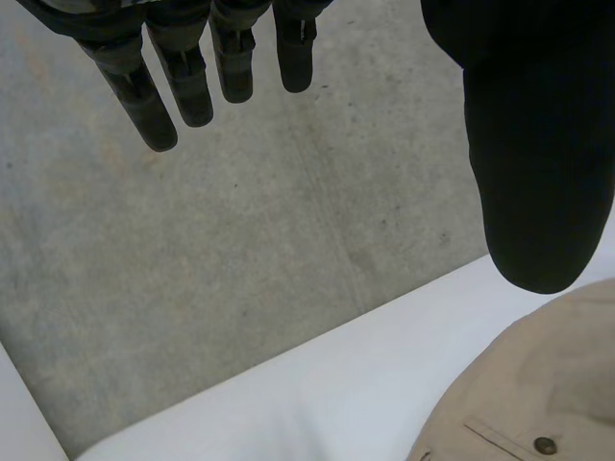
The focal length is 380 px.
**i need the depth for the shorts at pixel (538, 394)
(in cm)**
33.6 cm

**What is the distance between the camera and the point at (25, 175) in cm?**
57.3 cm

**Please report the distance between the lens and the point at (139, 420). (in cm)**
65.3 cm

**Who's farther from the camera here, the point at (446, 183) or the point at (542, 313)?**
the point at (446, 183)

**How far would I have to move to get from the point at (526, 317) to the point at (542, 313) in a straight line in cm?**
1.7 cm

